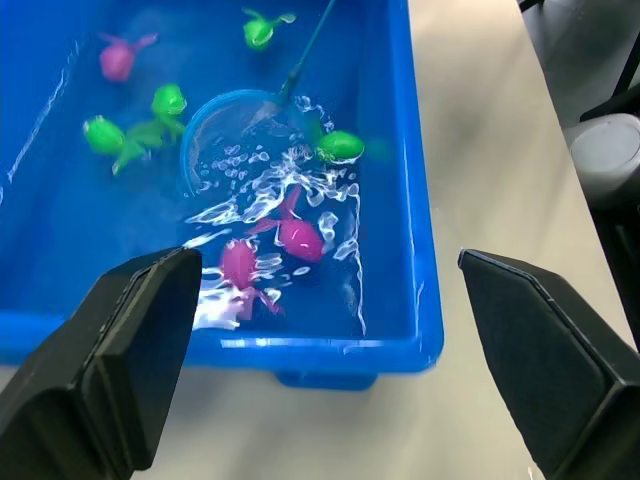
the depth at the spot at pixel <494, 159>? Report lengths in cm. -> 24.3cm, roughly.
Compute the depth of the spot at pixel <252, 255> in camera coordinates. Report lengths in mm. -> 172mm from the camera.
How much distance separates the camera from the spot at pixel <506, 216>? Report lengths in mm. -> 227mm, roughly.
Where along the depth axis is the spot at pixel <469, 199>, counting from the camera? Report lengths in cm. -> The spot at pixel <469, 199> sits about 22.4cm away.
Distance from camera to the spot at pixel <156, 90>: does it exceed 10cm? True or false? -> true
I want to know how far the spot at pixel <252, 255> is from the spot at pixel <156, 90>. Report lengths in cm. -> It comes to 11.0cm.
